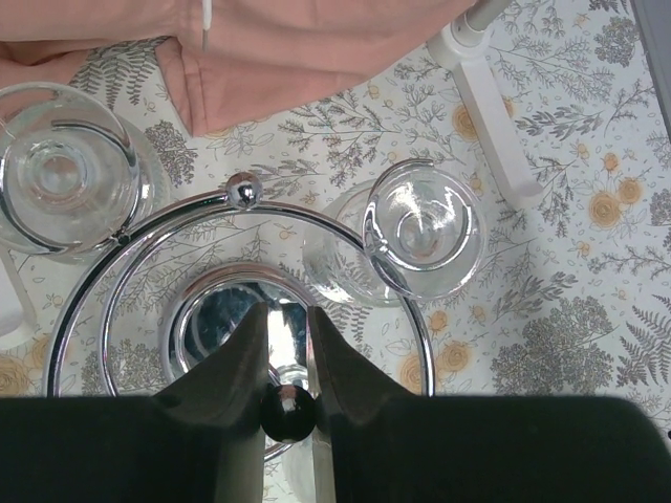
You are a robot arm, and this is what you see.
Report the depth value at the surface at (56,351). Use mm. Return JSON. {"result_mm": 145}
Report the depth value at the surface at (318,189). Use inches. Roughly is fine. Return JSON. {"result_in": 17}
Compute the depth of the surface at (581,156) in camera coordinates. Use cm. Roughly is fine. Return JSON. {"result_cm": 52}
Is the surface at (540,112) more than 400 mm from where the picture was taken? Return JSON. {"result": true}
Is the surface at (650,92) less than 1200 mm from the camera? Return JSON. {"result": true}
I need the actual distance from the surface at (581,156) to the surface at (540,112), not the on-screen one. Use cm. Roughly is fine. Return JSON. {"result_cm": 7}
